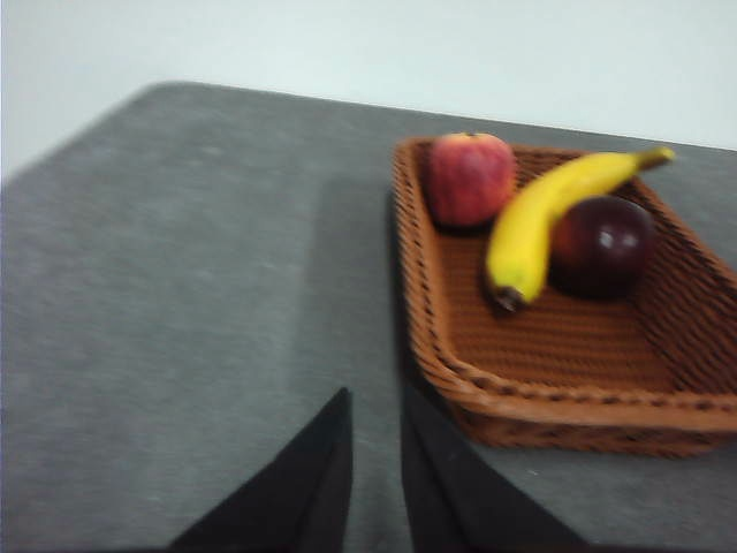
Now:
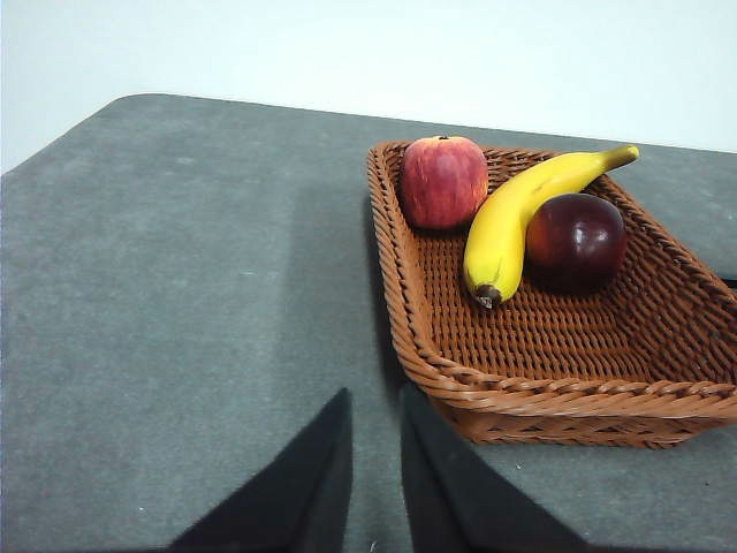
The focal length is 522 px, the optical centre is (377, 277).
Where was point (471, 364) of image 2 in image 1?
[489, 368]
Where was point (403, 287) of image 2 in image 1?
[424, 287]
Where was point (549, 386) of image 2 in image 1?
[569, 394]
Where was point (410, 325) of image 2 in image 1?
[430, 327]
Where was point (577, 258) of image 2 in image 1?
[603, 262]
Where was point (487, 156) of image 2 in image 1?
[515, 153]
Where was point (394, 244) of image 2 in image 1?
[416, 243]
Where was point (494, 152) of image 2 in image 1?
[522, 149]
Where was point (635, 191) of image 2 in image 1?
[665, 193]
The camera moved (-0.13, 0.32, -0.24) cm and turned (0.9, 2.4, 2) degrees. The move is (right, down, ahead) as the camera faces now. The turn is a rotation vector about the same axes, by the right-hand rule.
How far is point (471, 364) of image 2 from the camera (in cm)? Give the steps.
Match in image 1: (489, 368)
Lens distortion: small
With the camera's turn undone = (489, 368) rotated by (-0.9, -2.4, -2) degrees = (470, 372)
Shift in y = 372 - 364 = 8 px, too small to triangulate
Estimated depth: about 29.3 cm
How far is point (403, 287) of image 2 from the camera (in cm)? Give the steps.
Match in image 1: (424, 287)
Lens distortion: small
With the camera's turn undone = (424, 287) rotated by (-0.9, -2.4, -2) degrees = (403, 294)
Shift in y = 294 - 287 = 7 px, too small to triangulate
Estimated depth: about 26.7 cm
